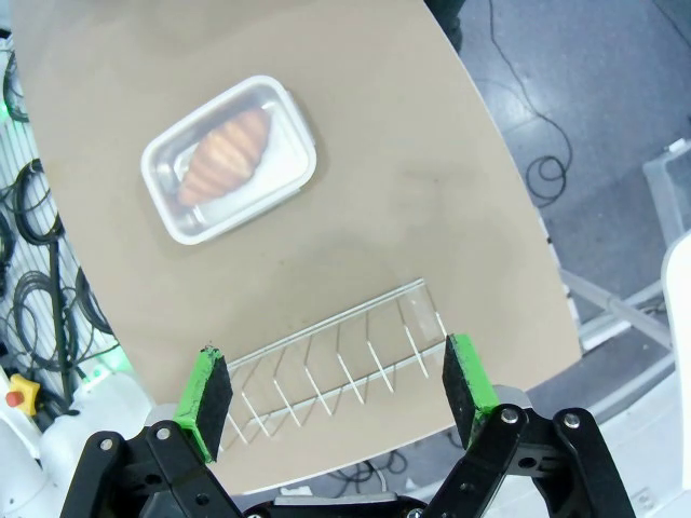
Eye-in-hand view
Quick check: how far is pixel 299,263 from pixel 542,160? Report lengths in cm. About 113.7 centimeters.
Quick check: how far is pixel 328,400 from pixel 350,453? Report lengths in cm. About 8.5 centimeters.
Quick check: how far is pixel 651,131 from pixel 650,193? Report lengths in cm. About 25.7 centimeters.
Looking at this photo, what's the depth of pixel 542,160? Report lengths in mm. Close to 1246 millimeters.
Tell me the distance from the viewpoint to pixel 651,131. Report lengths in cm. Depth: 116.0 centimeters.
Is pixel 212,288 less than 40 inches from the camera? yes
